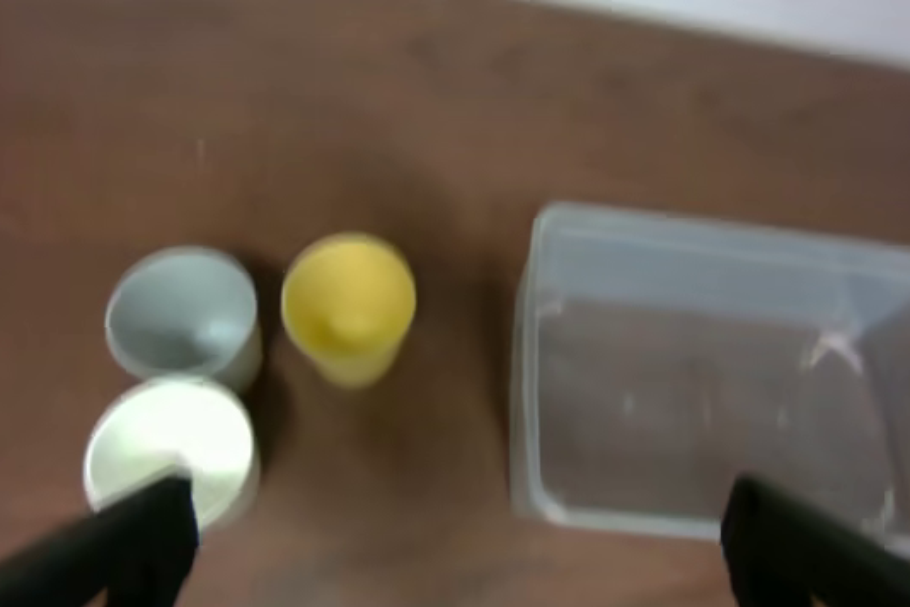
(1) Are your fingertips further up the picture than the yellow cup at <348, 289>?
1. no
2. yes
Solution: 1
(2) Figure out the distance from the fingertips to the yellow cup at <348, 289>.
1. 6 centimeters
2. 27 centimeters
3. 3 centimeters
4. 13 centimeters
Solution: 2
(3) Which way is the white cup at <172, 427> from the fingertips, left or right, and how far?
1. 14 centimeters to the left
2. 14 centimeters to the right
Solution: 1
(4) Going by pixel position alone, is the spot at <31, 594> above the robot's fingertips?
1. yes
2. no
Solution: 2
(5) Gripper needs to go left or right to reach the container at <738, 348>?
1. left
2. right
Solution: 2
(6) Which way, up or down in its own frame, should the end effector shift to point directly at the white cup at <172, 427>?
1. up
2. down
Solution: 2
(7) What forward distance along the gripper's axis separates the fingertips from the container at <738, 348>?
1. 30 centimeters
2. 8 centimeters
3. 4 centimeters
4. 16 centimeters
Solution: 1
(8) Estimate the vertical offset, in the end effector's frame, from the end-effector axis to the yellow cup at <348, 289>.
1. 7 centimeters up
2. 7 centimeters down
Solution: 2
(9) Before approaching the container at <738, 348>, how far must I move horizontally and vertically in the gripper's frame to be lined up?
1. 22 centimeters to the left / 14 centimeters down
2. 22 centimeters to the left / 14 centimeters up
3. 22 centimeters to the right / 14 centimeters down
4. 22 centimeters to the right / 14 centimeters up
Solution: 3
